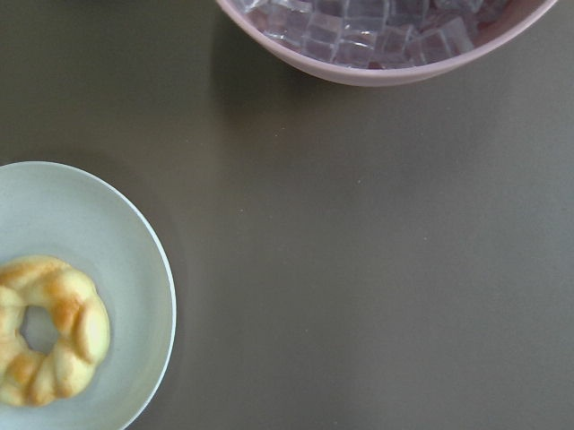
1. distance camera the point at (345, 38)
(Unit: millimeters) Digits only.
243
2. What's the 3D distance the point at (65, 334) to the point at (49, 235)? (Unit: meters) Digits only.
0.075
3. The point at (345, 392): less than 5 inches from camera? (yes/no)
No
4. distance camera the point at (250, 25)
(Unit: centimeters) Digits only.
20.0
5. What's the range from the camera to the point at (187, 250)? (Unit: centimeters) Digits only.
29.9
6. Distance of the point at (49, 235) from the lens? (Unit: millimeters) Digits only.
311
